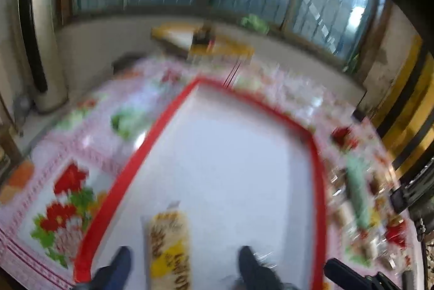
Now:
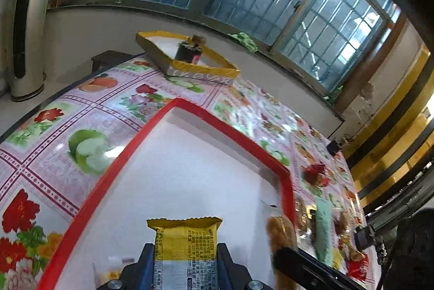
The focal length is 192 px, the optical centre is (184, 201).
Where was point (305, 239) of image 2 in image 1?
[339, 196]
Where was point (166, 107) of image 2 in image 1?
[192, 85]
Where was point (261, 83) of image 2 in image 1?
[277, 61]
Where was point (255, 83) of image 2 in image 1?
[272, 62]
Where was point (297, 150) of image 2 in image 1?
[322, 118]
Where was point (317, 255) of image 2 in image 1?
[353, 209]
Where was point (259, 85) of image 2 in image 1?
[278, 65]
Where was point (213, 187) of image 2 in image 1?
[245, 145]
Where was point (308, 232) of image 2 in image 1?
[341, 189]
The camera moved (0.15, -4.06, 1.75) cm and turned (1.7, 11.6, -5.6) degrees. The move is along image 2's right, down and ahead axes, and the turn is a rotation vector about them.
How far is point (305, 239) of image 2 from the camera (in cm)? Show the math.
In image 1: (339, 196)
Lens distortion: too large to triangulate
Depth ≈ 27.0 cm
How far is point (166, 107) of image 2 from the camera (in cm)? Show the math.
In image 1: (192, 85)
Lens distortion: too large to triangulate
Depth ≈ 21.1 cm
